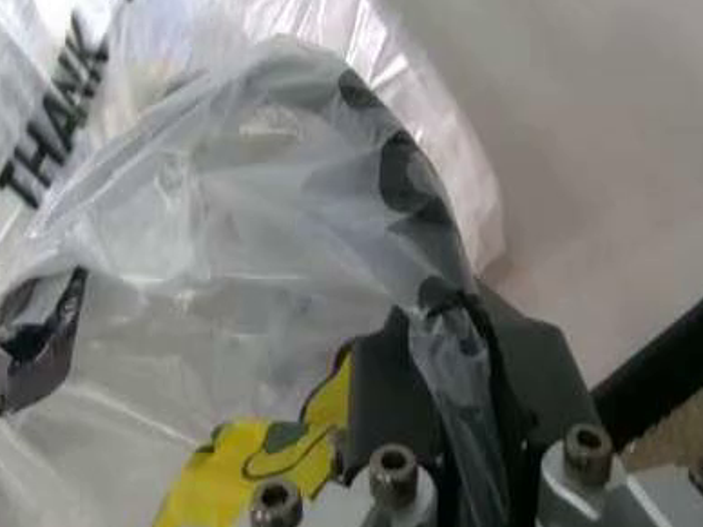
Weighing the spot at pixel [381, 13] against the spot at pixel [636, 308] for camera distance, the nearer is the spot at pixel [381, 13].
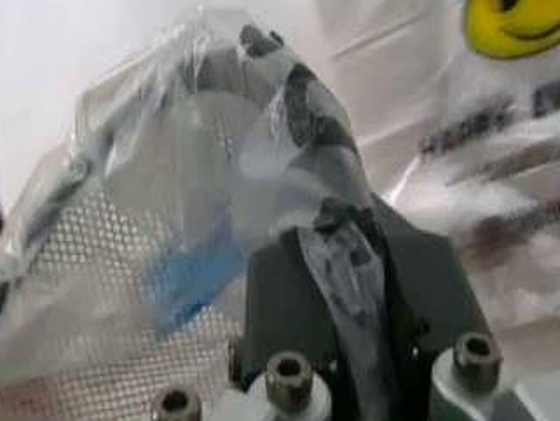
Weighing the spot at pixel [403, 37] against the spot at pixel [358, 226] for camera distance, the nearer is the spot at pixel [358, 226].
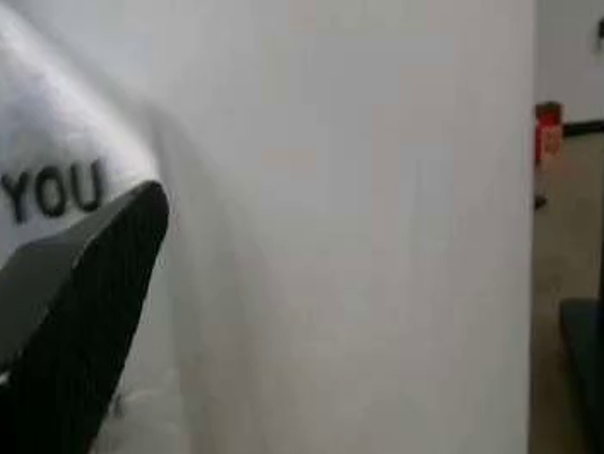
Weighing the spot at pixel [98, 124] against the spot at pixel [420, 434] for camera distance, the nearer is the spot at pixel [98, 124].
